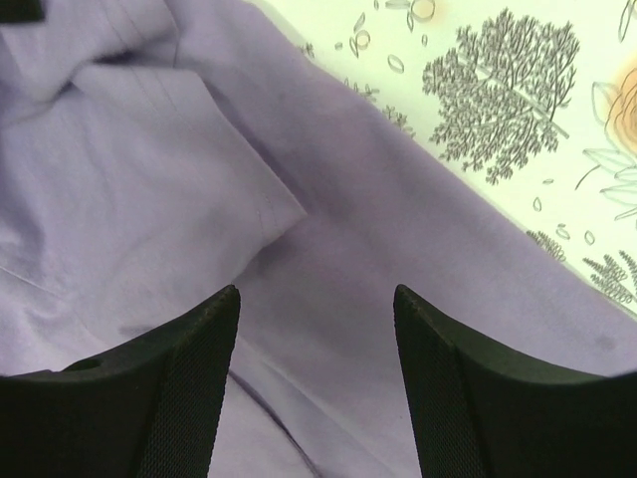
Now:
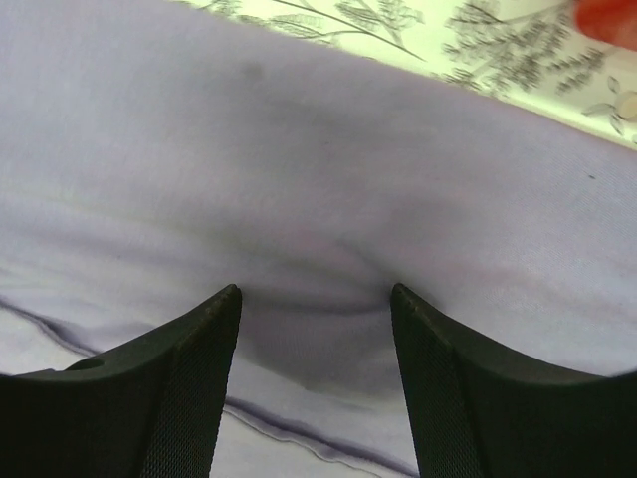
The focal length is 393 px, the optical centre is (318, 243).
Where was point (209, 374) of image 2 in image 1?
on the gripper
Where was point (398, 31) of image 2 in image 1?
out of view
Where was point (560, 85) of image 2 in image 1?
out of view
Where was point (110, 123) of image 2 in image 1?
hidden
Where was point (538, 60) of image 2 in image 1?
out of view
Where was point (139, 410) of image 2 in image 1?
on the gripper
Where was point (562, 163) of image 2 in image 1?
out of view
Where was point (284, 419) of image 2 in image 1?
out of view
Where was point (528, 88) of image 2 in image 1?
out of view
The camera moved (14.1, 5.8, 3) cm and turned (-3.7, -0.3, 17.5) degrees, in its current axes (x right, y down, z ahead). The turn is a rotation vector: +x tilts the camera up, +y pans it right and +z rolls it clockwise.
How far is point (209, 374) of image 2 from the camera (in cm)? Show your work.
Match in image 1: it moves with the camera, so can't triangulate
Depth ≈ 10.8 cm
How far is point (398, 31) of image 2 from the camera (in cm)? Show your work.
Match in image 1: out of view, so can't triangulate
Depth ≈ 12.8 cm
